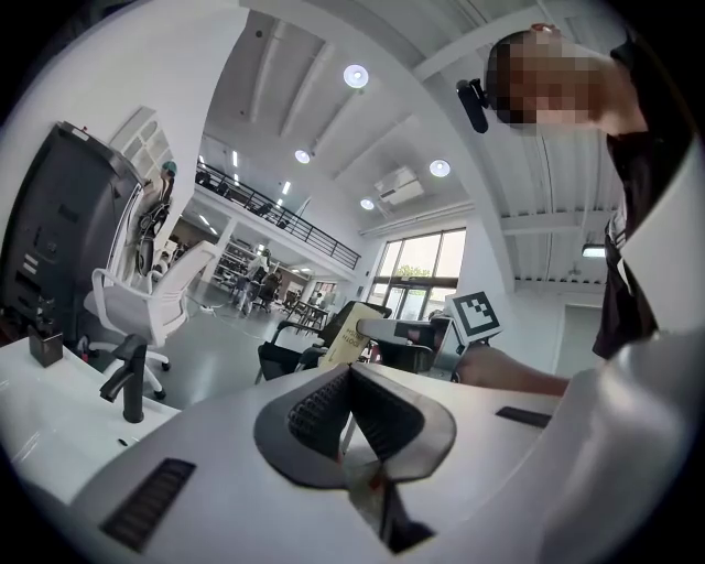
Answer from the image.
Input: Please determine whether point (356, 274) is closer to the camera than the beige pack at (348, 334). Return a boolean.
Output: False
